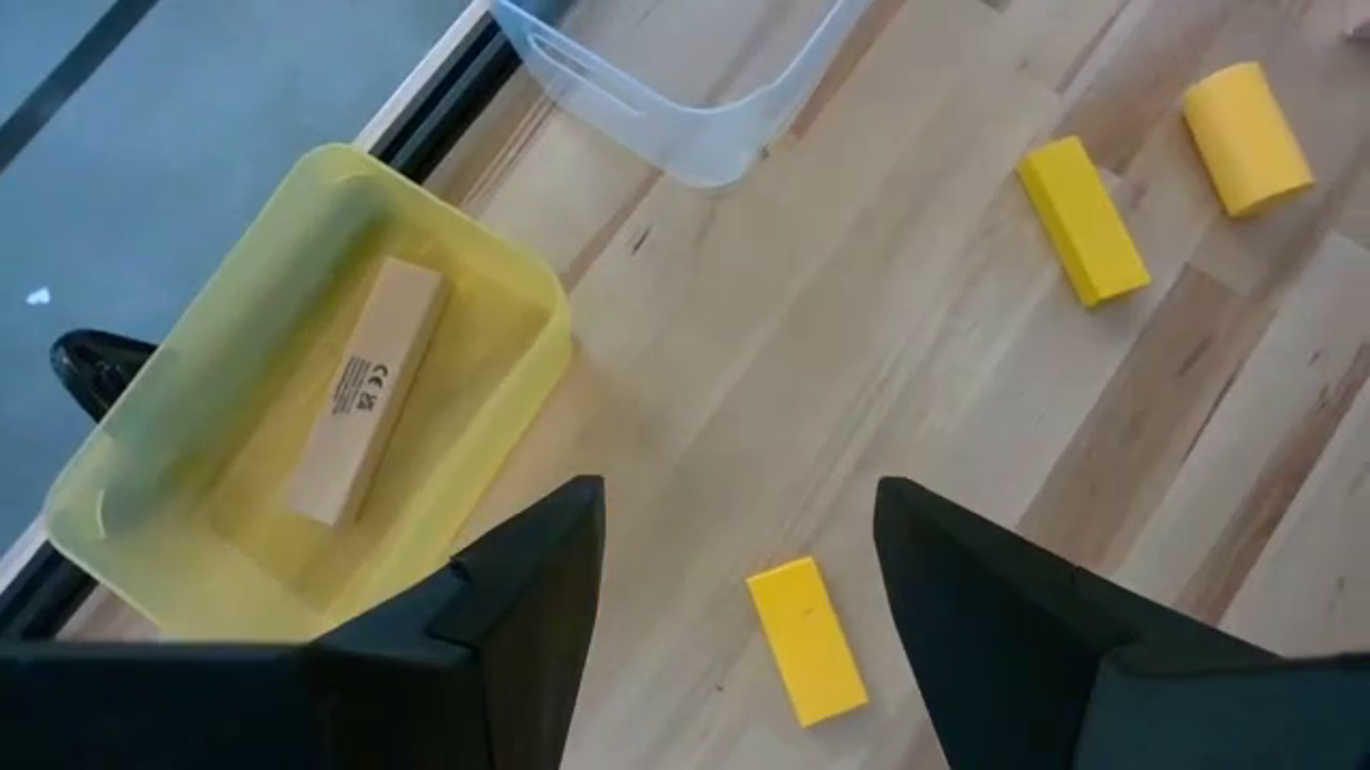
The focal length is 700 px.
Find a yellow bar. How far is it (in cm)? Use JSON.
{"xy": [1244, 135], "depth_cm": 29.6}
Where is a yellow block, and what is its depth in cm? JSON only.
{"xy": [786, 589], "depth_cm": 28.5}
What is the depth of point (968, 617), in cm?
7.9
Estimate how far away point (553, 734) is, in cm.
8.0
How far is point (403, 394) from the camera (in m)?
0.314
